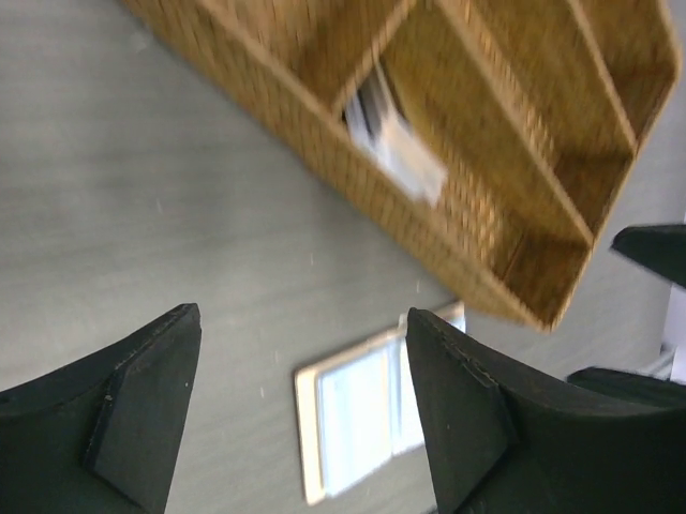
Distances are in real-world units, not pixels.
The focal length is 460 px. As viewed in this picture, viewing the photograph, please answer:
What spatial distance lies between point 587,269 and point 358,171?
0.37 metres

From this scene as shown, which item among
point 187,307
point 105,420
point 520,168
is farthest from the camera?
point 520,168

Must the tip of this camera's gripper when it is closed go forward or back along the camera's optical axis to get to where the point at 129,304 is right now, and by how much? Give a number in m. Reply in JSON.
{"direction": "forward", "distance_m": 0.070}

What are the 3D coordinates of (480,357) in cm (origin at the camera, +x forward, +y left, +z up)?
(10.0, -2.9, -2.1)

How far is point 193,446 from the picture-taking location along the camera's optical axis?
0.837ft

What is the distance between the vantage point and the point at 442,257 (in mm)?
299

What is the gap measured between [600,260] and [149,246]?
475 mm

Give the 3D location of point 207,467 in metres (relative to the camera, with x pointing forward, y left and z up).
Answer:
(0.264, 0.079, -0.123)

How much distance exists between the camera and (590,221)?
1.264 feet

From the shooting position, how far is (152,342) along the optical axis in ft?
0.34

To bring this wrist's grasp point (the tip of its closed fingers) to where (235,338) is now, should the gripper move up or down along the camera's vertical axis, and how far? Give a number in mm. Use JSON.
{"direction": "down", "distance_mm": 28}

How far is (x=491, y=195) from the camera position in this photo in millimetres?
367

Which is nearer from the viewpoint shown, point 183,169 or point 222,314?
point 183,169

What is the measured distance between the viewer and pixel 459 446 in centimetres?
10.1

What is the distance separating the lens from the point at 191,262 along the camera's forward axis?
0.767 ft

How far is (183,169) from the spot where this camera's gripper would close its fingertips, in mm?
116

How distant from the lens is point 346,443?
1.085ft

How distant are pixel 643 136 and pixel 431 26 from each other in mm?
262

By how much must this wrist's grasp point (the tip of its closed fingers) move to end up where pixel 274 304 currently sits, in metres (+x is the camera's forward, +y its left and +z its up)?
(0.122, 0.026, -0.009)

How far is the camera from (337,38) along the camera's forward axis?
0.24 meters

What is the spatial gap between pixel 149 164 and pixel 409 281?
0.20 m

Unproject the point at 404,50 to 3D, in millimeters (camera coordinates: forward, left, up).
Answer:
(263, -34, 116)

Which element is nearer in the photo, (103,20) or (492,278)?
(103,20)

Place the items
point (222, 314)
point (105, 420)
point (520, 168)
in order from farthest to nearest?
point (520, 168)
point (222, 314)
point (105, 420)

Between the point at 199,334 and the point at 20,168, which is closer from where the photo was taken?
the point at 199,334

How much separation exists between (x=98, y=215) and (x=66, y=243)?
18 mm

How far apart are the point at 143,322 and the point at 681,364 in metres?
0.76
